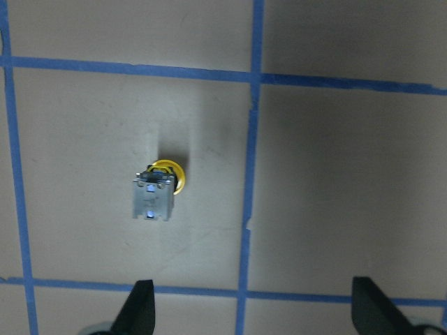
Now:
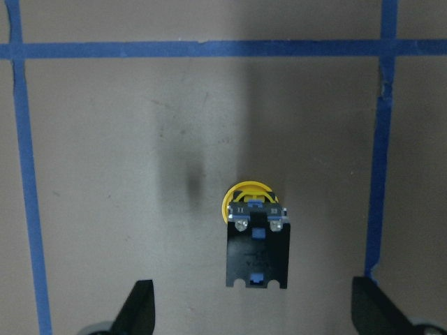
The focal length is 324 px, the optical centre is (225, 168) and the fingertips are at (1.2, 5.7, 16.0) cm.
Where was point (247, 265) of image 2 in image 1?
[144, 206]
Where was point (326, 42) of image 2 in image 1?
[216, 71]
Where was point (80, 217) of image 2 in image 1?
[51, 178]
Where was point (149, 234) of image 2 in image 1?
[98, 191]
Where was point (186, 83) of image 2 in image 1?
[123, 91]
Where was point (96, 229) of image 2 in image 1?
[61, 186]
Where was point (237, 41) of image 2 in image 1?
[157, 66]
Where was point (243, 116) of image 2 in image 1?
[161, 116]
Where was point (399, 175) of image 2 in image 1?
[263, 161]
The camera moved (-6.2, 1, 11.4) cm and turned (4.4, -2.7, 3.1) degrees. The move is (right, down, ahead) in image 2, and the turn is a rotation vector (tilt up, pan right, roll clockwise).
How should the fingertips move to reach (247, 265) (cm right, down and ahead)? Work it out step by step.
Same point in image 1: (144, 206)
Lens distortion: small
Without the rotation = (144, 206) rotated by (-4.4, 2.7, -3.1) degrees = (162, 235)
Disparity in x = 162 - 247 = -85 px
Pixels from centre = 162 - 225 = -63 px
Depth = (focal length × move right - pixels from centre × move ahead) / disparity = (324 × (-6.2) - (-63) × 11.4) / (-85) = (-2008.8 - (-718.2)) / (-85) = -1290.6 / (-85) = 15.2 cm
Right of the camera = (x - centre x) × depth / focal length = (247 - 225) × 15.2 / 324 = 1.0 cm
Down from the camera = (y - centre y) × depth / focal length = (265 - 168) × 15.2 / 324 = 4.6 cm
From the fingertips = (right, down, depth) - fingertips = (1.0, 4.6, 15.2) - (1.2, 5.7, 16.0) = (-0.2, -1.1, -0.8) cm
Would closing now pinch that exact spot? maybe
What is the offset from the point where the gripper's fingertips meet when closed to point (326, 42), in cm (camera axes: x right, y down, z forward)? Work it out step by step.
Same point in image 1: (216, 71)
Lens distortion: small
Without the rotation = (216, 71) rotated by (-4.4, 2.7, -3.1) degrees = (227, 98)
Disparity in x = 227 - 326 = -99 px
Pixels from centre = 227 - 225 = 2 px
Depth = (focal length × move right - pixels from centre × move ahead) / disparity = (324 × (-6.2) - 2 × 11.4) / (-99) = (-2008.8 - 22.8) / (-99) = -2031.6 / (-99) = 20.5 cm
Right of the camera = (x - centre x) × depth / focal length = (326 - 225) × 20.5 / 324 = 6.4 cm
Down from the camera = (y - centre y) × depth / focal length = (42 - 168) × 20.5 / 324 = -8.0 cm
From the fingertips = (right, down, depth) - fingertips = (6.4, -8.0, 20.5) - (1.2, 5.7, 16.0) = (5.2, -13.7, 4.5) cm
Would closing now pinch that exact spot? no
